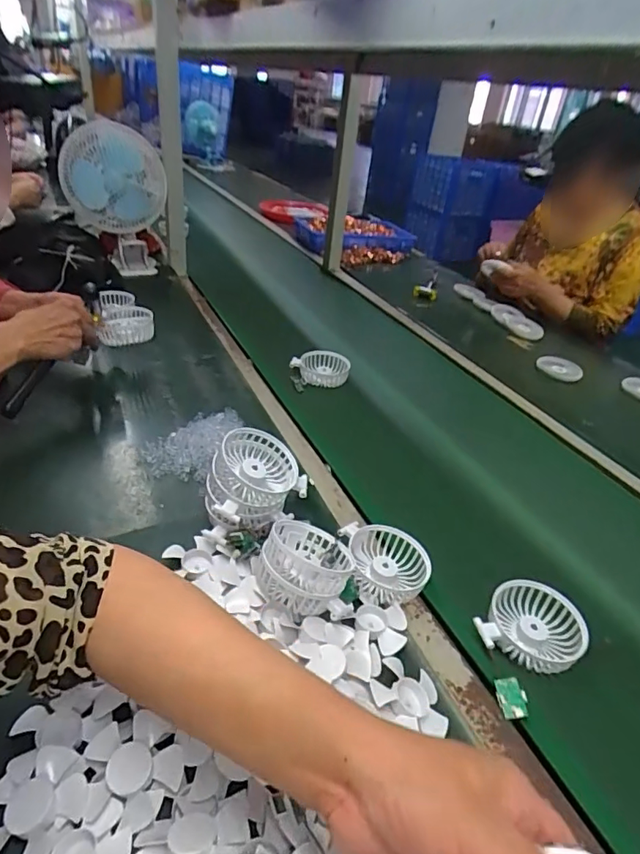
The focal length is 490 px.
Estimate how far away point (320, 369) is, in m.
0.881
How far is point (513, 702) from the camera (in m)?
0.442
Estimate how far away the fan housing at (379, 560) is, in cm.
54.2
